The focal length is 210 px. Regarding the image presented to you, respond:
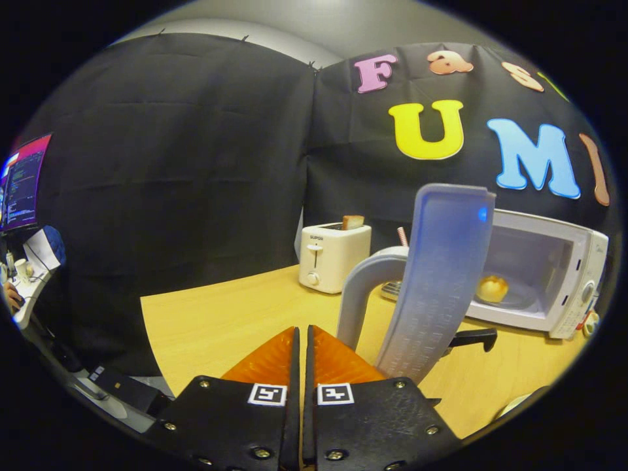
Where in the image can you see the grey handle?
[361, 294]

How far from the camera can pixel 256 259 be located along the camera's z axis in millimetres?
889

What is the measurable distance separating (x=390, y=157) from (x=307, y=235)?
0.527 meters

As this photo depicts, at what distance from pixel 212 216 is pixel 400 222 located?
2.247 feet

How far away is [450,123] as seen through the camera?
1.770 feet

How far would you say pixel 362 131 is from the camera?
2.616 feet

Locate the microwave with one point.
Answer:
(543,275)

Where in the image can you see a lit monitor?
[23,182]

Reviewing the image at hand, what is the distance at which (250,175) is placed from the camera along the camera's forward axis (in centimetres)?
79.7

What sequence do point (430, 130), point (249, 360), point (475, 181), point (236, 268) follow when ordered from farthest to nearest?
point (236, 268), point (430, 130), point (475, 181), point (249, 360)

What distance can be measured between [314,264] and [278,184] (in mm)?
565

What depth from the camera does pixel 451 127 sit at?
0.543 metres

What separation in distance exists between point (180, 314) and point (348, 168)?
0.838 meters

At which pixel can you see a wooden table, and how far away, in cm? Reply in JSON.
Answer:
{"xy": [210, 320], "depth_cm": 34.2}

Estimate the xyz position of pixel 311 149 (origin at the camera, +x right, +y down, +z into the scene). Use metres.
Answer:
(-0.009, -0.488, 0.981)

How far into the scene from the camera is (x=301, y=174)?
0.989 m

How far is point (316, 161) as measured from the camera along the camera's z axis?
0.968 metres

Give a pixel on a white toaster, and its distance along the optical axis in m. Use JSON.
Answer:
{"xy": [333, 256], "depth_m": 0.447}

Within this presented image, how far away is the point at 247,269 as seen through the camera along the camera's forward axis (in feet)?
2.834

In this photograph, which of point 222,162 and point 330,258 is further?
point 222,162

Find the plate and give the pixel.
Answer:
(515, 297)

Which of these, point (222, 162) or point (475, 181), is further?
point (222, 162)

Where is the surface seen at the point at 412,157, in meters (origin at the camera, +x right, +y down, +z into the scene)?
(0.357, -0.327, 0.671)
